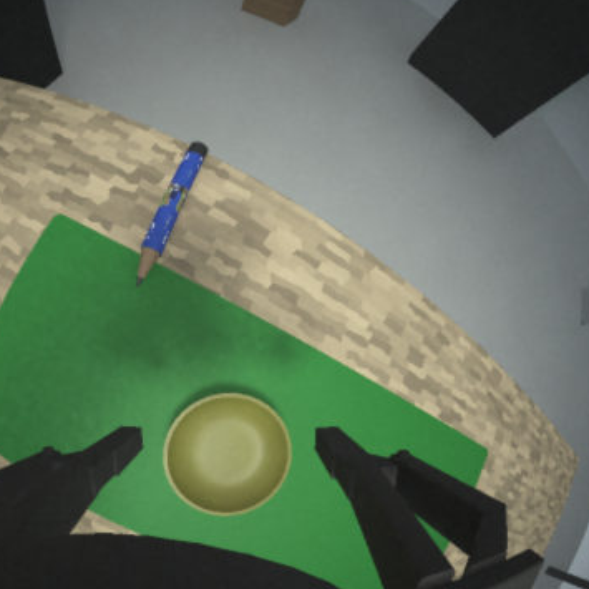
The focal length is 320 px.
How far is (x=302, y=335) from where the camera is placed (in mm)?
282

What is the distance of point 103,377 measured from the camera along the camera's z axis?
0.701 ft

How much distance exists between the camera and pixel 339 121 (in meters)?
1.348

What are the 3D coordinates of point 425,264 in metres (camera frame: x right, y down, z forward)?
(0.569, -0.139, 1.315)

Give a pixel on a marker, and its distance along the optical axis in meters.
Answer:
(170, 208), 0.246 meters

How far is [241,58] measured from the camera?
4.164 ft

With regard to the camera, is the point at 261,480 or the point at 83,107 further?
the point at 83,107

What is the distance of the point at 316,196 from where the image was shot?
1.186 m

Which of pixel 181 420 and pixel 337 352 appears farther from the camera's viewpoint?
pixel 337 352

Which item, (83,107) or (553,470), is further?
(553,470)

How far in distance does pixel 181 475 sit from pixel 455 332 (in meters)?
0.332

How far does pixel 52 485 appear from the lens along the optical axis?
55 mm

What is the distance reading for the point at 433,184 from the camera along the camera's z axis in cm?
147.8

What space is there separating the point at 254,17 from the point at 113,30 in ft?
2.626

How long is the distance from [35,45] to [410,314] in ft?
5.039

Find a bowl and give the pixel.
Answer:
(228,453)

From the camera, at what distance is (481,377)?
1.182 feet

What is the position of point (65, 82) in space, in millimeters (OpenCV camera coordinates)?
(-935, -1000, 943)

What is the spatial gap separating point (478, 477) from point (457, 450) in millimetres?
73
